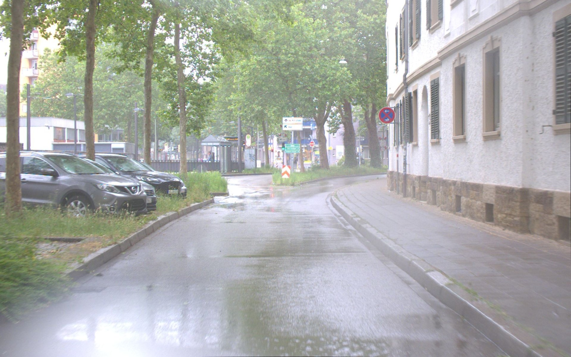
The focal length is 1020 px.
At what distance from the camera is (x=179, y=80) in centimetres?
4750

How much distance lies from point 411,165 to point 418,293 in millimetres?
24441

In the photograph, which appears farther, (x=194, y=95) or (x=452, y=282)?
(x=194, y=95)

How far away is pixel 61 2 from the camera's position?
28.7 meters

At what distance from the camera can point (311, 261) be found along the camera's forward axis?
226 ft

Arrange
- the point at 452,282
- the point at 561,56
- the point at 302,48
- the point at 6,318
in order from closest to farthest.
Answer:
1. the point at 6,318
2. the point at 452,282
3. the point at 561,56
4. the point at 302,48

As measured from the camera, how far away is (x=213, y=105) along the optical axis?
4731 cm

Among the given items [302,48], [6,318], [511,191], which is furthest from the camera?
[302,48]

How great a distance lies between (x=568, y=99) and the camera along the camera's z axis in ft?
49.2

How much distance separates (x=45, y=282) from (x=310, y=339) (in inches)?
131

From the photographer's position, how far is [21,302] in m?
10.2

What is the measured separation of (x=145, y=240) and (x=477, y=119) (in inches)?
293

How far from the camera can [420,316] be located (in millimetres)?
10293

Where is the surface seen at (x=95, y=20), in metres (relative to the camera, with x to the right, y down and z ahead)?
(-5.88, -4.77, 31.76)

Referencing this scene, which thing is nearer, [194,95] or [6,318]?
[6,318]

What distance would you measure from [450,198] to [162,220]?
7642mm

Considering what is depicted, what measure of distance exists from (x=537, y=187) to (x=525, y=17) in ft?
9.22

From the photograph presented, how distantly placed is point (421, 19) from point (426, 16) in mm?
209

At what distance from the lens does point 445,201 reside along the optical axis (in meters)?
26.7

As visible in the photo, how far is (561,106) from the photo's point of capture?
51.1 ft

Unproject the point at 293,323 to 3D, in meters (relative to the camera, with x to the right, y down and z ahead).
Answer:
(0.09, 1.44, 9.93)

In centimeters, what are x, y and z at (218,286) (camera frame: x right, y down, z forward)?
(-83, 141, 1290)
